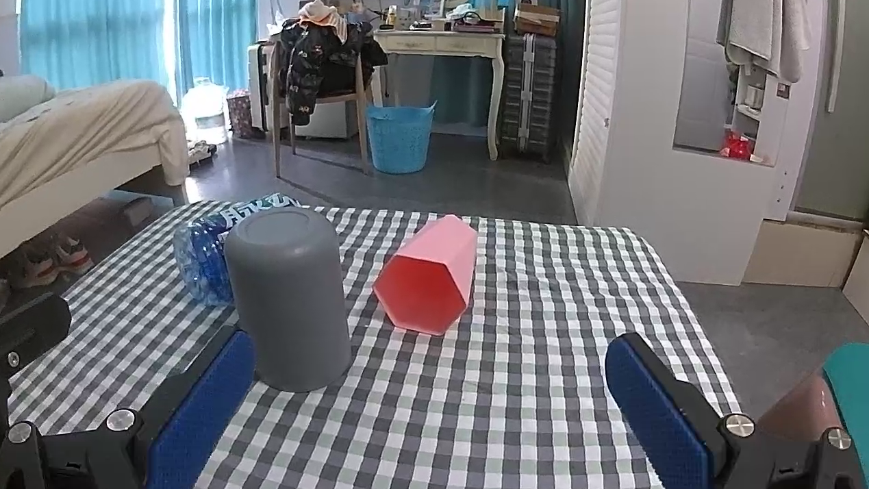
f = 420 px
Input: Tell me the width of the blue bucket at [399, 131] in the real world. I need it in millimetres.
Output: The width of the blue bucket at [399, 131] is 298 mm.
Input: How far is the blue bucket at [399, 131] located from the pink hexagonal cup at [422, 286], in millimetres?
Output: Straight-line distance, the blue bucket at [399, 131] to the pink hexagonal cup at [422, 286]: 1801 mm.
